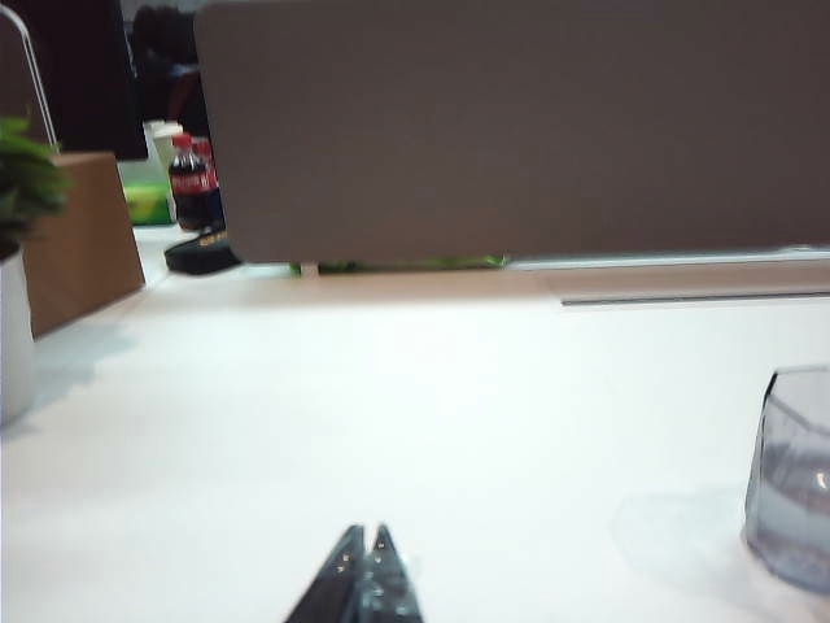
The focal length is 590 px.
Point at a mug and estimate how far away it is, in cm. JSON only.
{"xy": [795, 486], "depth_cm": 30.7}
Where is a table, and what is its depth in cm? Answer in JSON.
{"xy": [389, 428], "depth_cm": 48.2}
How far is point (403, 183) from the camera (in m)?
0.78
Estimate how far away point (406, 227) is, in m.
0.81
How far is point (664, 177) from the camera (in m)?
0.77
